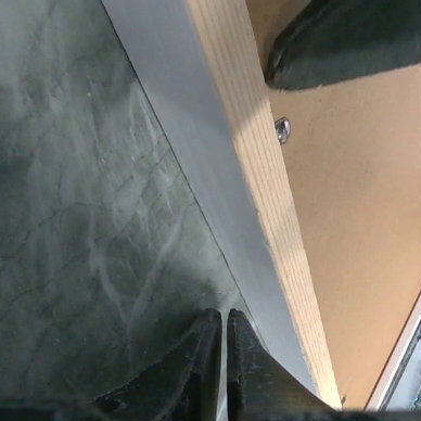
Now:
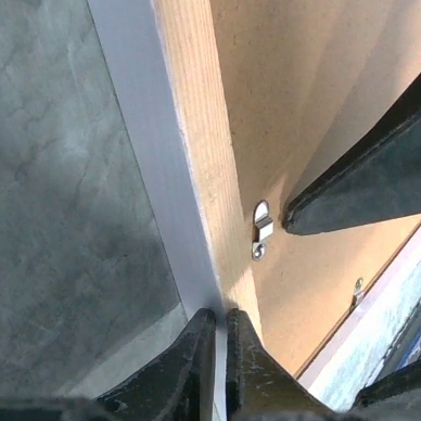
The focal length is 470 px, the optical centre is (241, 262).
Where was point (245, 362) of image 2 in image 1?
on the gripper
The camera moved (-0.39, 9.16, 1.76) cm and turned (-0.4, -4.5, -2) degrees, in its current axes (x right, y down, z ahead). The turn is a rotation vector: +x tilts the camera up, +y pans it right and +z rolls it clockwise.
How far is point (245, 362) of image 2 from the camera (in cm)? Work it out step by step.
In image 1: it moves with the camera, so can't triangulate
Estimated depth ≈ 9.7 cm
